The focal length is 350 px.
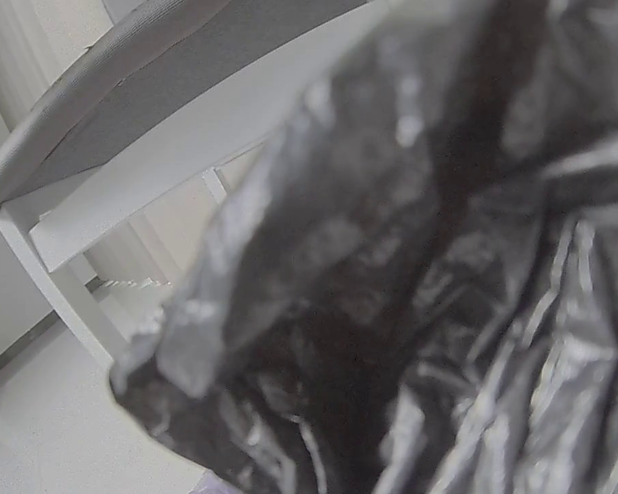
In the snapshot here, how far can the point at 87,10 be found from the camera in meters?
0.759

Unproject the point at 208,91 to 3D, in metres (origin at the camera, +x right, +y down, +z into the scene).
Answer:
(-0.052, -0.080, 0.172)

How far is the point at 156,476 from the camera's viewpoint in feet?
1.668

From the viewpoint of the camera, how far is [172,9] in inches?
5.59

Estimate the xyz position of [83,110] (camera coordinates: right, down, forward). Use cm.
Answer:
(-12.4, -7.6, 17.1)

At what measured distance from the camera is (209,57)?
0.581 feet

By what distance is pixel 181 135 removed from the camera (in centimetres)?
18.6

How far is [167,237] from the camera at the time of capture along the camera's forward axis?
1.148 metres

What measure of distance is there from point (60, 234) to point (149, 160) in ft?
0.336

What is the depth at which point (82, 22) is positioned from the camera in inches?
30.33

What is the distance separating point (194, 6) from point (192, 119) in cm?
5.8

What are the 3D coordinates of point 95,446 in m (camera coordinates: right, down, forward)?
(-0.512, 0.456, 0.681)

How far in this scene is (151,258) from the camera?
1363 mm

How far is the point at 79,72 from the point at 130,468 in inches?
26.83

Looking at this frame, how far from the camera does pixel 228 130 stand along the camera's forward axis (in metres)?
0.185

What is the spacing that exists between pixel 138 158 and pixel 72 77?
0.192 feet
